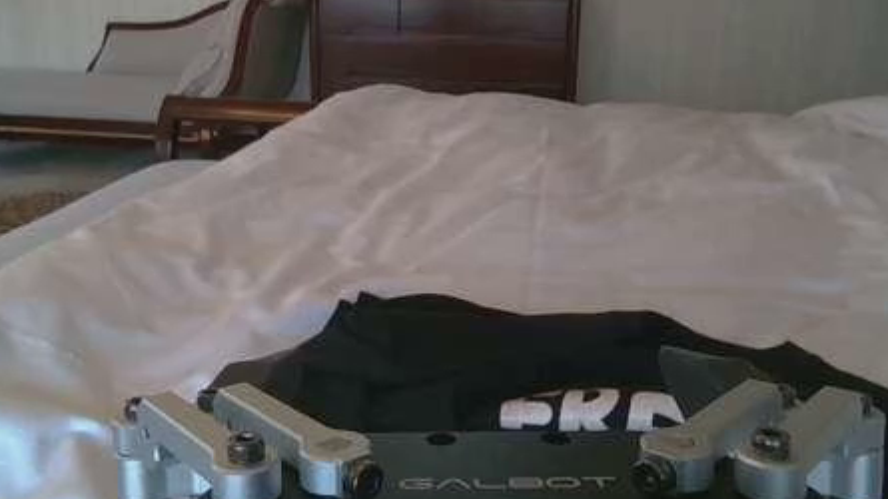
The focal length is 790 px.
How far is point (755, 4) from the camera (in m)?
3.51
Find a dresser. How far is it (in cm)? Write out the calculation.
Position in the image: (469, 34)
Edge pixels: (312, 38), (577, 38)
Size in the image = 577 - 312 = 265 px
Real size ≈ 111.6 cm
Distance from the camera = focal length * real size / size in the image = 790 * 111.6 / 265 = 332.7 cm
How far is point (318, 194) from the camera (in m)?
0.97
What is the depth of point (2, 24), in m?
4.03
